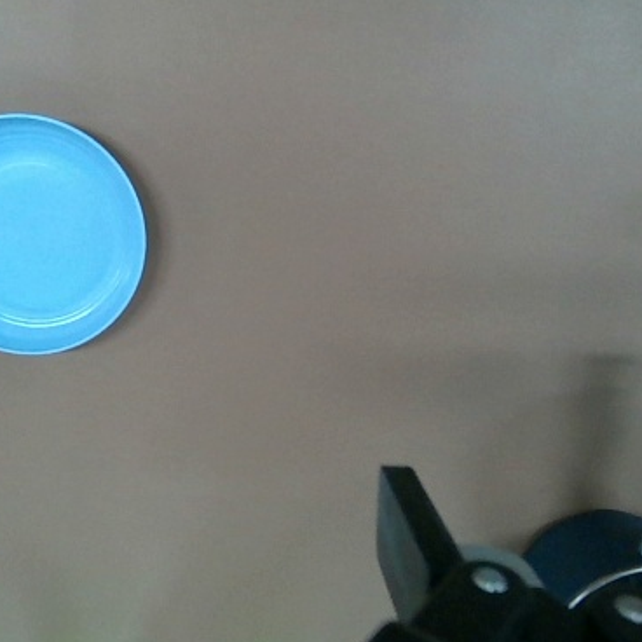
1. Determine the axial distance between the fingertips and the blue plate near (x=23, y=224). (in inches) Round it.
16 inches
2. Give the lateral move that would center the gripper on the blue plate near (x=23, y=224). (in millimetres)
158 millimetres to the left
